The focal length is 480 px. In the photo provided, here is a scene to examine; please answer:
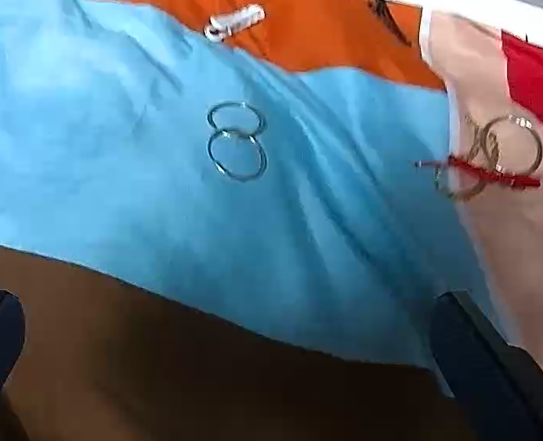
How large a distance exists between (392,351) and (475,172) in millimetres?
139

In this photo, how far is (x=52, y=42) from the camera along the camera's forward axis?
258 millimetres

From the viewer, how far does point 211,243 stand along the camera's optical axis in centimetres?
21.1

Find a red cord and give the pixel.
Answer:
(517, 180)

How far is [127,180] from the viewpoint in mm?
215

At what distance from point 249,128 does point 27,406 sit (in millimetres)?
177

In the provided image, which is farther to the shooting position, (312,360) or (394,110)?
(394,110)

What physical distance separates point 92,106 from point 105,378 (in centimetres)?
14.4

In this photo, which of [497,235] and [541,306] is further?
[497,235]

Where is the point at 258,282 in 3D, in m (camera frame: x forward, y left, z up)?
(0.212, 0.006, -0.027)

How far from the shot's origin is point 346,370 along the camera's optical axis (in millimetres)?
204

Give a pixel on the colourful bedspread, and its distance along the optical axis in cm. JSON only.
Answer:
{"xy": [62, 97], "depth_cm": 23.9}

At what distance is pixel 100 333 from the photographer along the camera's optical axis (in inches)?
6.94

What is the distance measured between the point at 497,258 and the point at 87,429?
0.225 meters

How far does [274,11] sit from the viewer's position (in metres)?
0.339

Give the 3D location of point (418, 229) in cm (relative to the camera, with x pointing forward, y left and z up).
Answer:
(25.6, -8.0, -0.6)

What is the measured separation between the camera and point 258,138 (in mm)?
254

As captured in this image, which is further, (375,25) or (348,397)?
(375,25)

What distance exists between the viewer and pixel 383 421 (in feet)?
0.632
